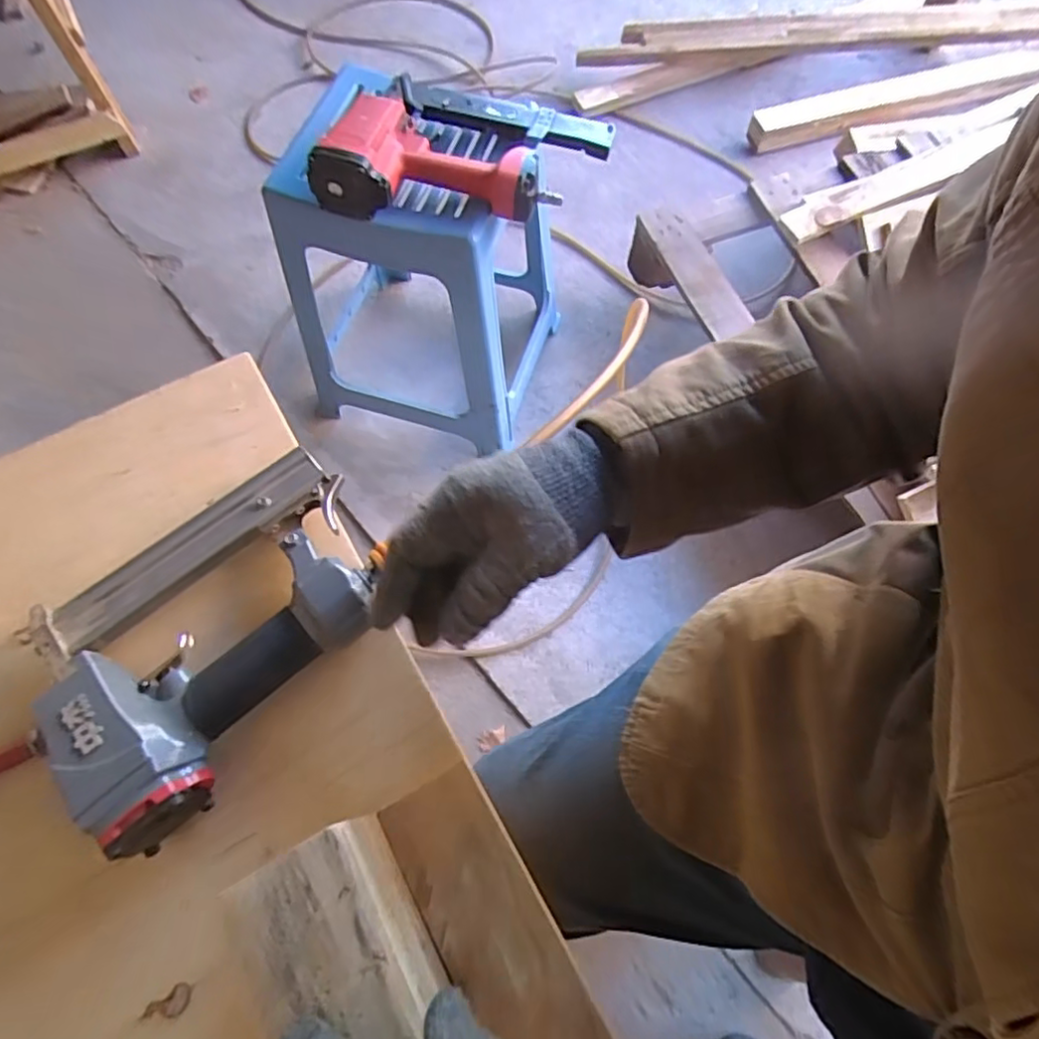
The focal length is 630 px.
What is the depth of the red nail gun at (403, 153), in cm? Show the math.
Endpoints: (309, 151), (609, 153)
Real span ~ 36.4 cm
Span in pixels = sqrt((609 - 309)**2 + (153 - 151)**2) = 300 px
Depth = focal length * real span / span in pixels = 630 * 36.4 / 300 = 76.4 cm
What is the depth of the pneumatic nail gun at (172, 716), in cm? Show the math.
Endpoints: (48, 765), (379, 555)
Real span ~ 25.3 cm
Span in pixels = sqrt((379 - 48)**2 + (765 - 555)**2) = 392 px
Depth = focal length * real span / span in pixels = 630 * 25.3 / 392 = 40.7 cm
